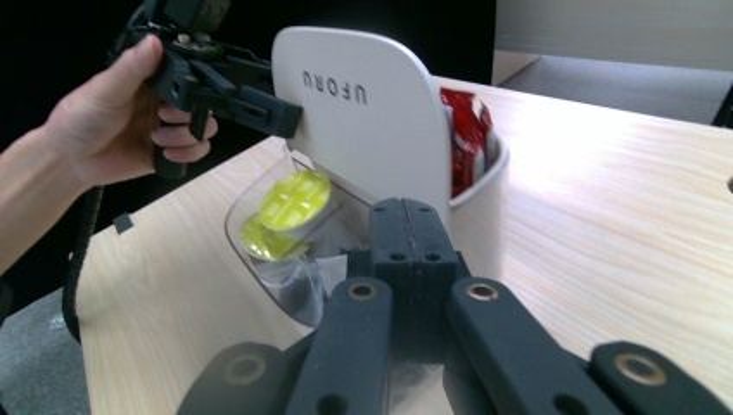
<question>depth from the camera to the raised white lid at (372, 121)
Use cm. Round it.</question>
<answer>In this image, the depth of the raised white lid at (372, 121) is roughly 19 centimeters.</answer>
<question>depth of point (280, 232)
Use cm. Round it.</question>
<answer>In this image, the depth of point (280, 232) is roughly 25 centimeters.</answer>
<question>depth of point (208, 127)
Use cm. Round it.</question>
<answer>In this image, the depth of point (208, 127) is roughly 30 centimeters.</answer>
